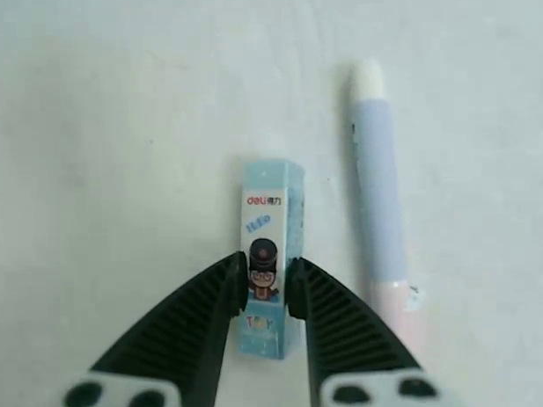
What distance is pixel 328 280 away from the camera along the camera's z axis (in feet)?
0.38

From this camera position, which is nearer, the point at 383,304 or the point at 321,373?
the point at 321,373

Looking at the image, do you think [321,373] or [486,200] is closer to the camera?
[321,373]

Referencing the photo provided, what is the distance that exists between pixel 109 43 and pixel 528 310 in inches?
7.58

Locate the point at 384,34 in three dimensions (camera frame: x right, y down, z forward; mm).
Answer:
(43, -64, 151)

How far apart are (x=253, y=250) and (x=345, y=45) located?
0.286ft

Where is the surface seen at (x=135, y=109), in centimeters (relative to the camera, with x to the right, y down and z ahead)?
(-5.5, -3.8, 16.3)

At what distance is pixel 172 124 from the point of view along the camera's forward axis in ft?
0.53

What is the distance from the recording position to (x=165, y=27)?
0.534 feet

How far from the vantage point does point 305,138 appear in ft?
0.51

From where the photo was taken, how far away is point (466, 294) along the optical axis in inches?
5.70

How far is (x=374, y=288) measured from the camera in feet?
0.47

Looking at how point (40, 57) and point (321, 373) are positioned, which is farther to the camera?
point (40, 57)

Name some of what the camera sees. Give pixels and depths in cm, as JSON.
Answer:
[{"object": "light-blue eraser", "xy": [269, 222], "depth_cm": 13.2}]

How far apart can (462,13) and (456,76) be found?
0.080 ft

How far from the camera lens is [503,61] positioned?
0.480ft

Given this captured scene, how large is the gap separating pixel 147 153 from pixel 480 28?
0.449 feet

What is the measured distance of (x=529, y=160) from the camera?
0.14 meters
